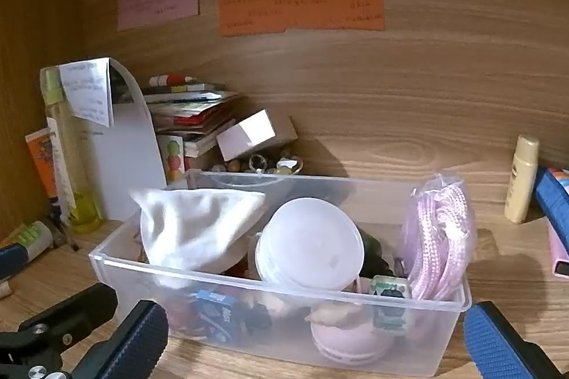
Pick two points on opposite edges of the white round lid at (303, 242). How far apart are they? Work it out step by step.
Real span ≈ 6.5 cm
Endpoints: (260, 239), (362, 247)
Span in pixels = sqrt((362 - 260)^2 + (247 - 239)^2) = 102 px
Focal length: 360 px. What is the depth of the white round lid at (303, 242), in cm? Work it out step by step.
Distance = focal length * real span / span in pixels = 360 * 6.5 / 102 = 22.9 cm
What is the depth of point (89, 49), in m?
0.453
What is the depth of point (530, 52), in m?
0.327
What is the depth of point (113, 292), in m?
0.144
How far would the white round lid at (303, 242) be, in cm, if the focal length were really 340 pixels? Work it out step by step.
Distance = focal length * real span / span in pixels = 340 * 6.5 / 102 = 21.7 cm
